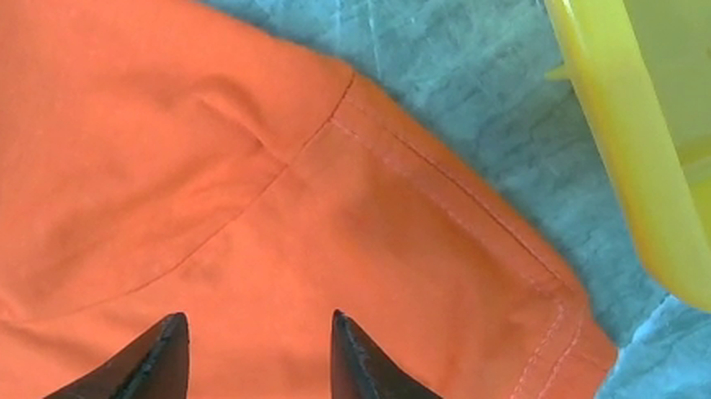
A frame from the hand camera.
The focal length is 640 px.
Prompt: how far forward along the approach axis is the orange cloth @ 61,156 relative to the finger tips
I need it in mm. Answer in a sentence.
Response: Projected onto the approach axis, the distance from the fingertips to the orange cloth @ 61,156 comes to 86 mm.

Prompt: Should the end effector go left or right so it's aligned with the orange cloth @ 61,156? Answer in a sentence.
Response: Relative to my fingers, the orange cloth @ 61,156 is on my left.

